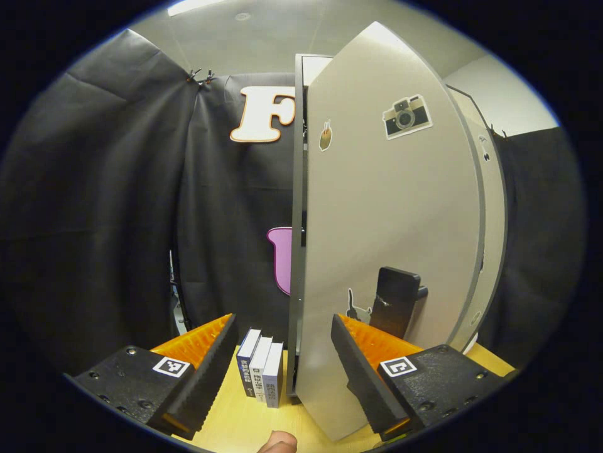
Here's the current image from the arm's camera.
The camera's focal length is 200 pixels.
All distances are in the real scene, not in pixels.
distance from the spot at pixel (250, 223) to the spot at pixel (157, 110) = 55.2 centimeters
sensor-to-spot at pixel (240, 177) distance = 64.3 centimeters
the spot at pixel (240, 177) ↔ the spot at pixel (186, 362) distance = 65.7 centimeters
